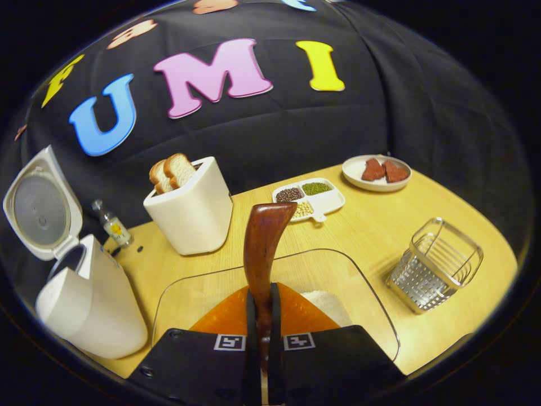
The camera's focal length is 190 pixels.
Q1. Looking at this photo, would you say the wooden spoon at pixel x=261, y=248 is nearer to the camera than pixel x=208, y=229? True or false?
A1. true

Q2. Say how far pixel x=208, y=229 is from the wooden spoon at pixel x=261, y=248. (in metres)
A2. 0.250m

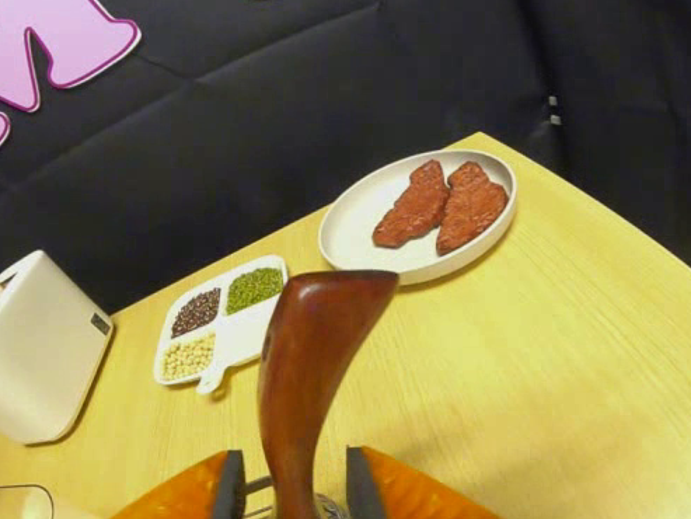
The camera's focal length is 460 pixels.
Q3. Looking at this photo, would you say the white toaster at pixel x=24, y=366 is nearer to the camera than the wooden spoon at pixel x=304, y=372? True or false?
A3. false

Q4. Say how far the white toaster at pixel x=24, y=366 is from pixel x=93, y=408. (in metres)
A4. 0.095m

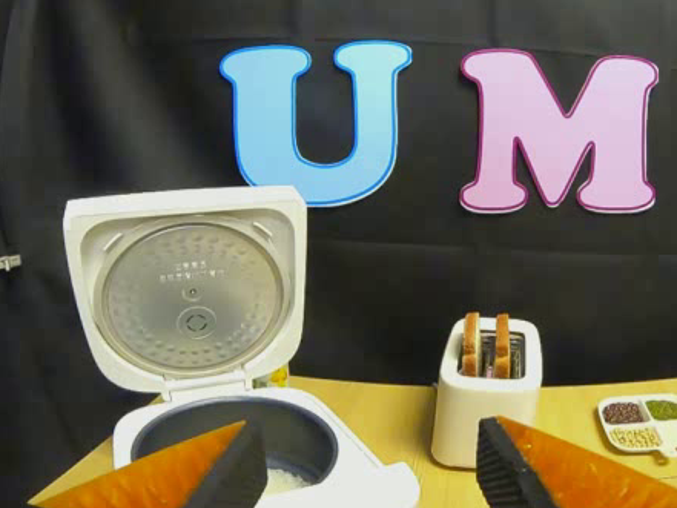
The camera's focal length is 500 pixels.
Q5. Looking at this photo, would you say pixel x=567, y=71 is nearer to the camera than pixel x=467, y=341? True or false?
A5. false

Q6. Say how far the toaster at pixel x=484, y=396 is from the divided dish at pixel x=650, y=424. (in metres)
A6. 0.311m

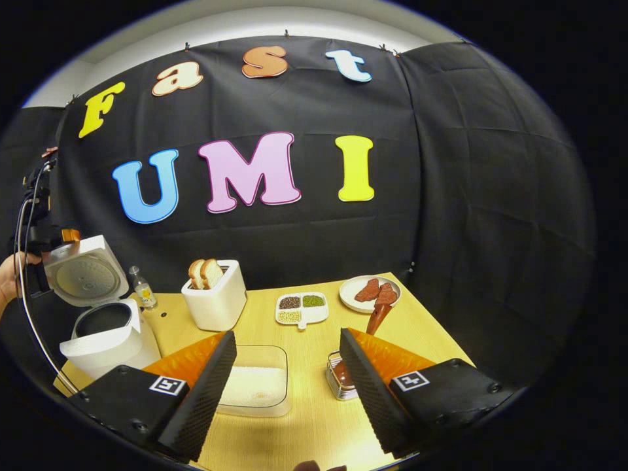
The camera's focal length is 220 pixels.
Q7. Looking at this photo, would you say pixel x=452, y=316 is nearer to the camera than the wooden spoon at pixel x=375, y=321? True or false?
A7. false

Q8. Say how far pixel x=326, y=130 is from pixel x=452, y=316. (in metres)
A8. 1.099m

